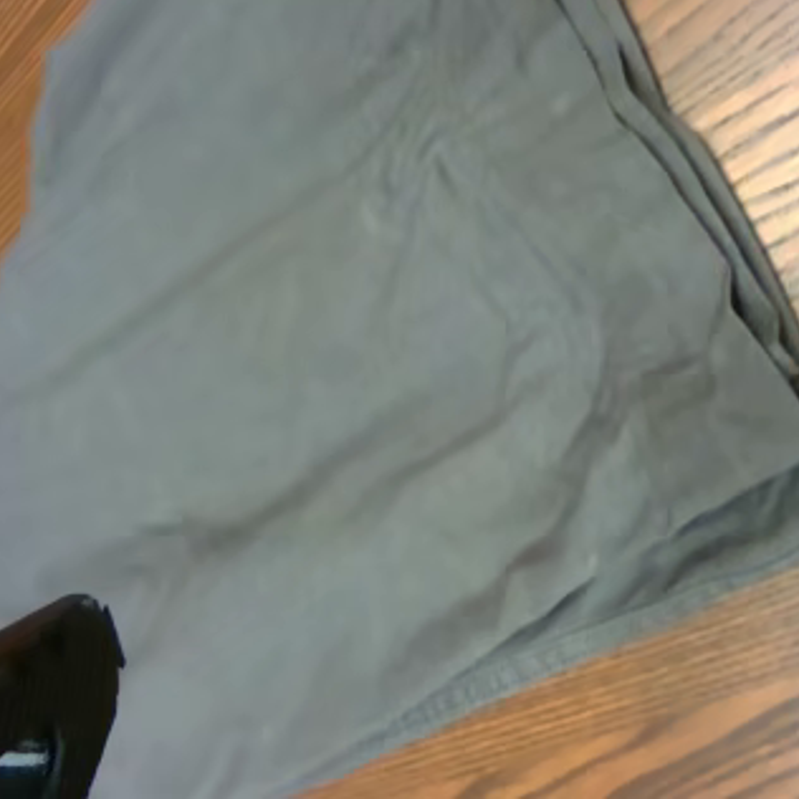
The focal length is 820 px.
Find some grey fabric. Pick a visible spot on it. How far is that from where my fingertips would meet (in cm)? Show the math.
Where the fingertips would meet: at (496, 642), depth ≈ 9.5 cm
Grey fabric: at (380, 405), depth ≈ 30.7 cm
Ahead = object depth - fingertip depth = 30.7 - 9.5 = 21.2 cm
Right of the fingertips ≈ -4.4 cm
Down from the fingertips ≈ -1.1 cm
Straight-line distance = sqrt(ahead^2 + right^2 + down^2) = sqrt(21.2^2 + (-4.4)^2 + (-1.1)^2) = 21.7 cm
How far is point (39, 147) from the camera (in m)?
0.38
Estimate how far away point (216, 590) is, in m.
0.35
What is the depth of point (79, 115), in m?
0.36
